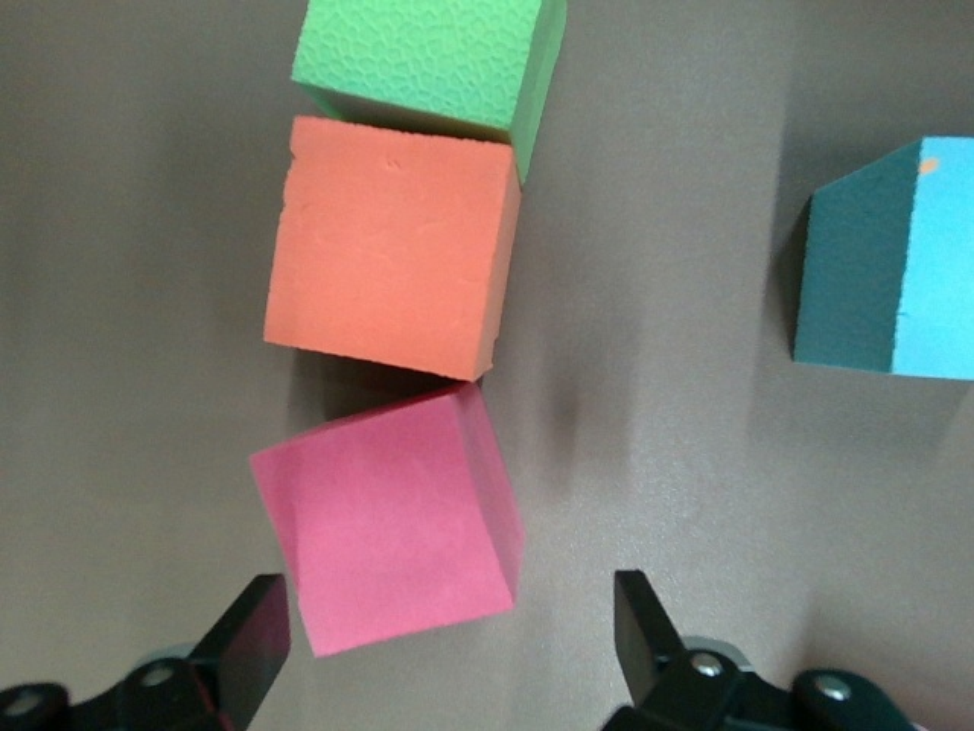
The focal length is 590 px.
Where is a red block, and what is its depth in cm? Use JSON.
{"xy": [390, 518], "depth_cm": 15.2}
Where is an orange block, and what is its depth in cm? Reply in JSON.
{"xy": [390, 268], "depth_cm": 15.4}
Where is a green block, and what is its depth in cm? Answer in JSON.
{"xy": [426, 61], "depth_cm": 15.0}
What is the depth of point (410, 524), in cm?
15.2
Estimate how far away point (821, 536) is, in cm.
20.5
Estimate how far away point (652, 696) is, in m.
0.094
